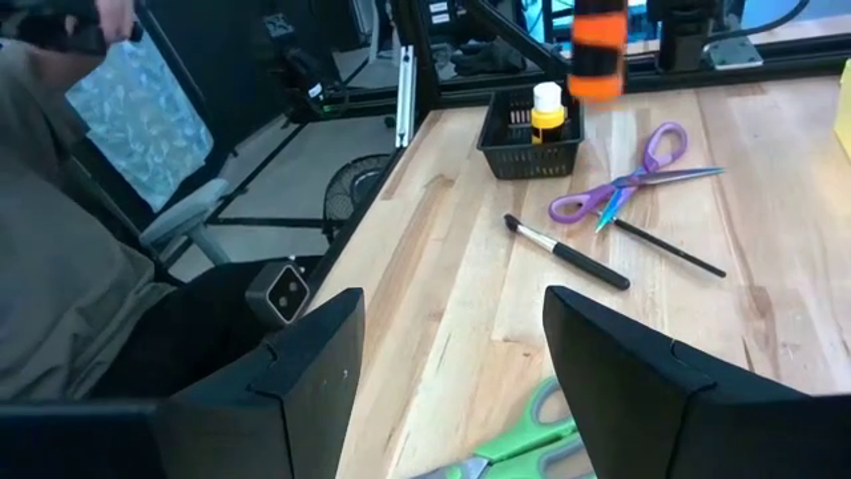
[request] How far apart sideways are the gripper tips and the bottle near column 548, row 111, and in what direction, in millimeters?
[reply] My estimate is 116mm right.
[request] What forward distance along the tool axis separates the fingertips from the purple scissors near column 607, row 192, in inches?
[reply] About 12.8in.
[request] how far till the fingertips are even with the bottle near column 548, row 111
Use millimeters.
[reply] About 364mm, forward only.
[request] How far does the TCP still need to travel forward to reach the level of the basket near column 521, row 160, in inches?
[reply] 14.9in forward.
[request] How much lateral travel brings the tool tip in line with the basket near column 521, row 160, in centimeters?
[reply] Maybe 9.5cm right.
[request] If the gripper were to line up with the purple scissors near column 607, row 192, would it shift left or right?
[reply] Should be right.
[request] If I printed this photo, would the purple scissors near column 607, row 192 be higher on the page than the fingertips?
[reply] Yes.
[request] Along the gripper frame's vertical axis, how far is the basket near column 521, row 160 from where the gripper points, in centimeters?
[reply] The gripper should go 3.3cm down.
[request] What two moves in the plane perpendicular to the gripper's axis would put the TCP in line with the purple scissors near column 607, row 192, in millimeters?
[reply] You'd move 171mm right and 55mm down.
